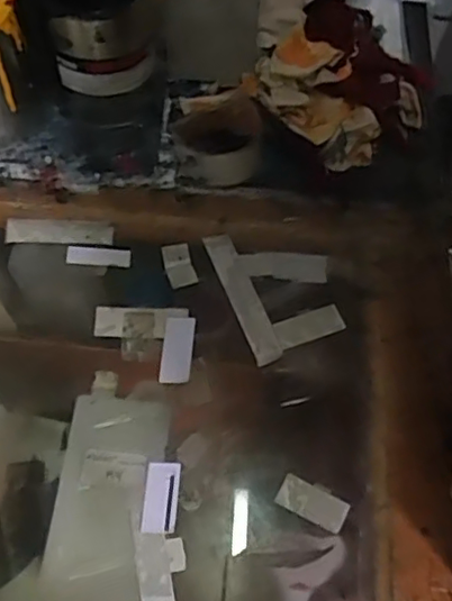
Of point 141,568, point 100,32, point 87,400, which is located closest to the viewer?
point 141,568

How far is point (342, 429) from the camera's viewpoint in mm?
575

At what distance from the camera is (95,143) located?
2.240 ft

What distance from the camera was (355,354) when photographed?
1.973ft

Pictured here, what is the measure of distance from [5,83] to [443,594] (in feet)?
1.860

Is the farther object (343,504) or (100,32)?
(100,32)

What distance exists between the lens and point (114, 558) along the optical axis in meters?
0.582

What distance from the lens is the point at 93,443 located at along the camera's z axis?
638 millimetres

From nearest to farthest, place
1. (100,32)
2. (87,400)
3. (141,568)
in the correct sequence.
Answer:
1. (141,568)
2. (100,32)
3. (87,400)

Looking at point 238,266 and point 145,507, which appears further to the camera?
point 238,266

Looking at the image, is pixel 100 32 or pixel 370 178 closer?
pixel 100 32

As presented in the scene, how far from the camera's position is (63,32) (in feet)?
1.951

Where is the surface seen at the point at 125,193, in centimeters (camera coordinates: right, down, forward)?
(-9.8, -10.5, 66.5)

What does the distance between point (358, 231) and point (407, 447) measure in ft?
0.683

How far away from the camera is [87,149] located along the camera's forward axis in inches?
26.70

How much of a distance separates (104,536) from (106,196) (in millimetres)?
316

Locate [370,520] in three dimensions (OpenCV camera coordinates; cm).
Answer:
(11.6, 17.7, 53.7)

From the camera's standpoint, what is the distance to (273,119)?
669 mm

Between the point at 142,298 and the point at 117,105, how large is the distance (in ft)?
1.030

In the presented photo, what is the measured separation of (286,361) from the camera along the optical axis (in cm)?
59.8

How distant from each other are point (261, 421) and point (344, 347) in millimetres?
101

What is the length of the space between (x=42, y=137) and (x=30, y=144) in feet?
0.043

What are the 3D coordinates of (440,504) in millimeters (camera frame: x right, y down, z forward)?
(174, 166, 543)
